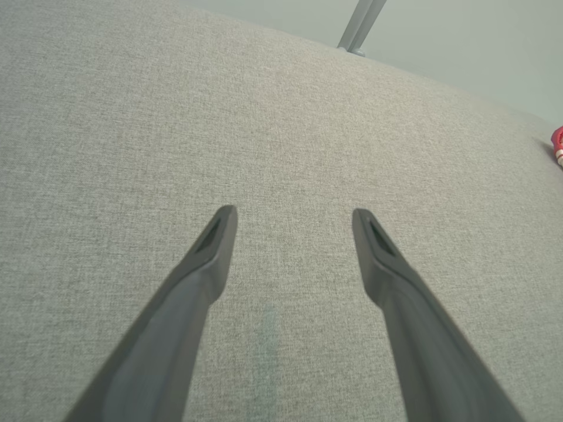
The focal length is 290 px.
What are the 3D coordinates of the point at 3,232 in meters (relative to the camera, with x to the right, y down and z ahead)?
(-0.137, 0.011, 0.136)

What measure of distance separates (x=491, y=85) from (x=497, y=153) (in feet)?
2.021

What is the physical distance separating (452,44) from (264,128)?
0.697 meters

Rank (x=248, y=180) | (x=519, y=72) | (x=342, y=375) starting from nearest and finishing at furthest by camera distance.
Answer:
(x=342, y=375)
(x=248, y=180)
(x=519, y=72)

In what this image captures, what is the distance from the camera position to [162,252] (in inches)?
6.12

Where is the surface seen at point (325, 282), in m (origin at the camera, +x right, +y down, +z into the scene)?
(0.027, 0.044, 0.177)

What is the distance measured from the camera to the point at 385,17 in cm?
60.0

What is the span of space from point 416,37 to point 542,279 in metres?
0.618

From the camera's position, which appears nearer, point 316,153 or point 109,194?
point 109,194

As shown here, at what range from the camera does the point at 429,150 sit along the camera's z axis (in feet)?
0.919

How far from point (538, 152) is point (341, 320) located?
1.361ft

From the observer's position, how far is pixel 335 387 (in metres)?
0.154

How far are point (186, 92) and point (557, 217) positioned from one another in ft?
1.322

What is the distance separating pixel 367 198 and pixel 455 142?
16.8cm

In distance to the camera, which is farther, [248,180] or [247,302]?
[248,180]

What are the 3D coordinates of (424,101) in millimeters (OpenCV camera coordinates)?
(178, -137, 346)

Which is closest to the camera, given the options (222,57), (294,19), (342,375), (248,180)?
(342,375)

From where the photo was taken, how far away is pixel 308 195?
20.4 cm

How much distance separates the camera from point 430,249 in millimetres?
215

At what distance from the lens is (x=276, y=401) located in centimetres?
14.3

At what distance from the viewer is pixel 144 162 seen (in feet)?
0.582

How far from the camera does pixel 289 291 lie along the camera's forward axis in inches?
6.60

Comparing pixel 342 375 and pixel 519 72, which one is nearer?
pixel 342 375
